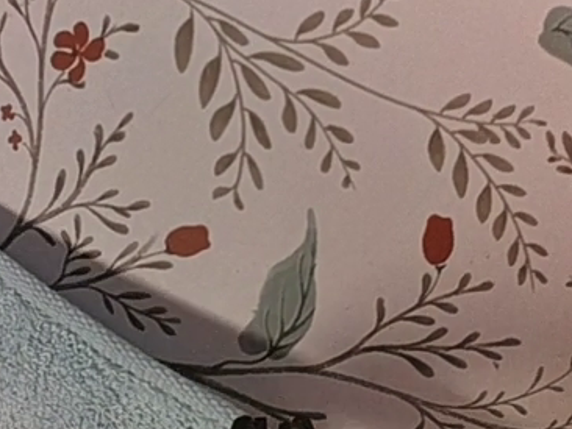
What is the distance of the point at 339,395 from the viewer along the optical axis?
10.9 centimetres

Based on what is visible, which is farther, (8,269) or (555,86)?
(8,269)

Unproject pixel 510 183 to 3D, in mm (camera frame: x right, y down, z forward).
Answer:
(43, -5, 97)

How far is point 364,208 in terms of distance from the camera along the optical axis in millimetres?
102

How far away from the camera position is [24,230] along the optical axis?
0.375ft

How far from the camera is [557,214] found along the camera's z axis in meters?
0.096

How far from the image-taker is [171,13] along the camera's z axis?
10.1 centimetres

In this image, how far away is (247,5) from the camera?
3.87 inches

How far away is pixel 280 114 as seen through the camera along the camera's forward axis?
0.332 feet

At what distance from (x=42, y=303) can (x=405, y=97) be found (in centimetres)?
9.0

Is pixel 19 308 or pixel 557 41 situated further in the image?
pixel 19 308

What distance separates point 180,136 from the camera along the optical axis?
10.5cm

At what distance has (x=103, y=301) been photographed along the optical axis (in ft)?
0.374

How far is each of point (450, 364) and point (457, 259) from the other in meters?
0.023

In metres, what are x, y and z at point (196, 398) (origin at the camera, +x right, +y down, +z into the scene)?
(-0.019, 0.041, 0.111)

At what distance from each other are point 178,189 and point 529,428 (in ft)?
0.304

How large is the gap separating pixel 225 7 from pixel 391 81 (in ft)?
0.117

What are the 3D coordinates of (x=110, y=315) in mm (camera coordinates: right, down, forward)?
(-39, 23, 114)

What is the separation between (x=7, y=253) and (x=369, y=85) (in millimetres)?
92

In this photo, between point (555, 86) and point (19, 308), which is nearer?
point (555, 86)

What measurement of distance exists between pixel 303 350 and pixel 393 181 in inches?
1.54
